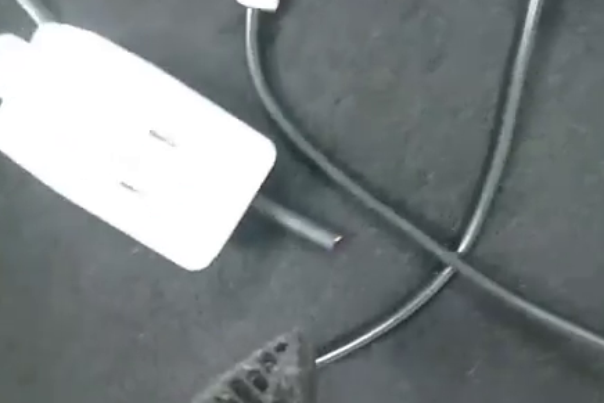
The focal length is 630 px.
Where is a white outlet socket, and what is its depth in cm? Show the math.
Position in the image: (123, 171)
Edge pixels: (71, 201), (153, 65)
Size in the image = √((153 − 71)² + (201 − 65)²) = 159 px
Physical size ≈ 3.3 cm
Depth = focal length × physical size / size in the image = 630 × 3.3 / 159 = 13.1 cm
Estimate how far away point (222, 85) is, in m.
0.146
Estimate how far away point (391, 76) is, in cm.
14.9
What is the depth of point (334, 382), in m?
0.166
